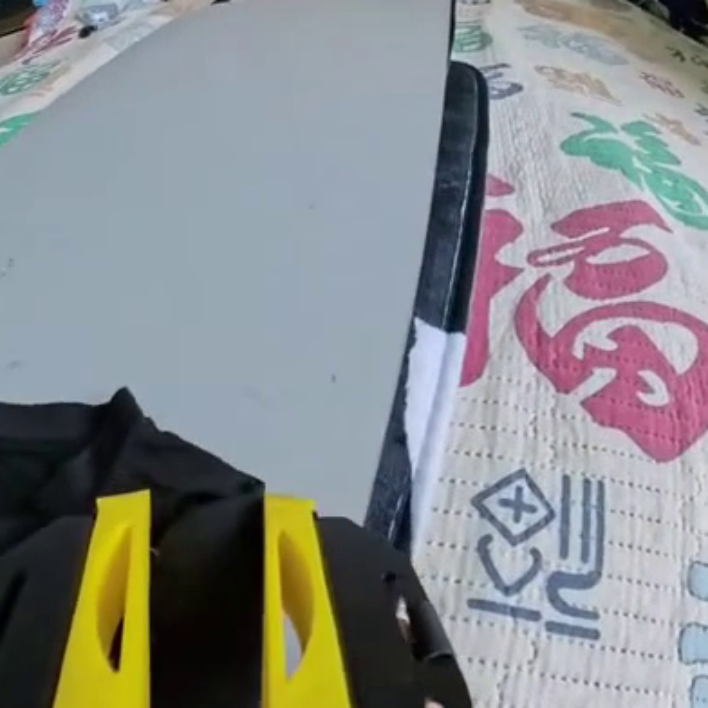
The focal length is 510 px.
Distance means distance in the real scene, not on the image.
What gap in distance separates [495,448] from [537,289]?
0.15 m

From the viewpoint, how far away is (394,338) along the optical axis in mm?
347

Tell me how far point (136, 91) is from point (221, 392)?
66.6 cm

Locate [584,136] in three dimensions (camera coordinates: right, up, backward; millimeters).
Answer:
(286, 273, -603)

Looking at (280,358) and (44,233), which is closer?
(280,358)

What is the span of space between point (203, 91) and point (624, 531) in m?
0.72

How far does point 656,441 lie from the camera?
1.040ft

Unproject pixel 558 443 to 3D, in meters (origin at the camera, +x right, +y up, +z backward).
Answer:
(0.128, -0.048, -0.310)

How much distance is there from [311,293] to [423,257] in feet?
0.30

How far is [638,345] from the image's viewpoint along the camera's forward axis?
0.37 metres

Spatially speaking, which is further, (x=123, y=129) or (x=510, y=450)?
(x=123, y=129)

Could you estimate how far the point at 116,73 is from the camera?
33.16 inches

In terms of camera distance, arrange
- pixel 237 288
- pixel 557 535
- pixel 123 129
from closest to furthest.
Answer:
pixel 557 535 < pixel 237 288 < pixel 123 129

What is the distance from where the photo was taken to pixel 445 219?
44.0cm

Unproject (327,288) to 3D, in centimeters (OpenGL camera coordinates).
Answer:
(-1.8, 4.8, -38.1)

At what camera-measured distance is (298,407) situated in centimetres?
30.9

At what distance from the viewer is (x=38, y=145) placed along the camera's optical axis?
0.65 m

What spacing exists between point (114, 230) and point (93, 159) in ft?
0.64

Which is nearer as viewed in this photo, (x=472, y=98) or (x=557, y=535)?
(x=557, y=535)

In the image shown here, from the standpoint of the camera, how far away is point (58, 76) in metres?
0.92

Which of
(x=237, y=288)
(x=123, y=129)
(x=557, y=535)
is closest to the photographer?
(x=557, y=535)

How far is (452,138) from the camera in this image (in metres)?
0.55

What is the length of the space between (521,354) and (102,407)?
0.919ft
